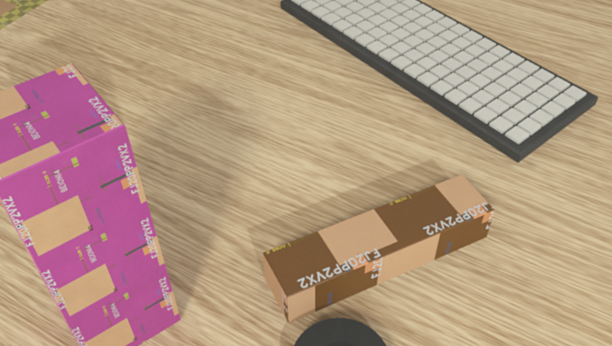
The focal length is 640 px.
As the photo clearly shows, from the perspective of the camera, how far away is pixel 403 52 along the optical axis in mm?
702

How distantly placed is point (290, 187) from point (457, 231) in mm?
158

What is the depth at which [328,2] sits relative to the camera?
77.7 centimetres

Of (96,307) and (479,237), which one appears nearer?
(96,307)

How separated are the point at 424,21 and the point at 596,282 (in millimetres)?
363

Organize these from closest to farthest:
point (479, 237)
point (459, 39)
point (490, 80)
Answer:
1. point (479, 237)
2. point (490, 80)
3. point (459, 39)

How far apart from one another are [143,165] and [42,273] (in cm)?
24.4

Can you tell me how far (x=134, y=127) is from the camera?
645 mm

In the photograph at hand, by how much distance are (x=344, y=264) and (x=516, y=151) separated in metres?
0.22

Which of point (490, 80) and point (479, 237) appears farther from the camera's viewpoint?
point (490, 80)

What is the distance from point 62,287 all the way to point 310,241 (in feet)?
0.61

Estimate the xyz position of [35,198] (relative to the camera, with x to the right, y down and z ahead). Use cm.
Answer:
(-14.3, 1.3, 33.7)

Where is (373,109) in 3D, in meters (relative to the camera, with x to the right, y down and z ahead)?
(0.070, -0.066, 0.661)

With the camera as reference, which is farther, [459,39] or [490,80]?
[459,39]

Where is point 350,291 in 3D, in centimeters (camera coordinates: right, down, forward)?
(3.5, 9.2, 49.8)

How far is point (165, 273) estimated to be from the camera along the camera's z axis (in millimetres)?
444

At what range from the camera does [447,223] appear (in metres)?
0.51

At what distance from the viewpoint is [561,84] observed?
0.66 m

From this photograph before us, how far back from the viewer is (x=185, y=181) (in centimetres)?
59.2

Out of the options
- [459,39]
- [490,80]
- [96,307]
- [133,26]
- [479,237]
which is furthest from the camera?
[133,26]

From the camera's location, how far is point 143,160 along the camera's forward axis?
2.008ft

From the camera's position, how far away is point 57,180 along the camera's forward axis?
1.111ft

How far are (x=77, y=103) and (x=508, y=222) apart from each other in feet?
1.22
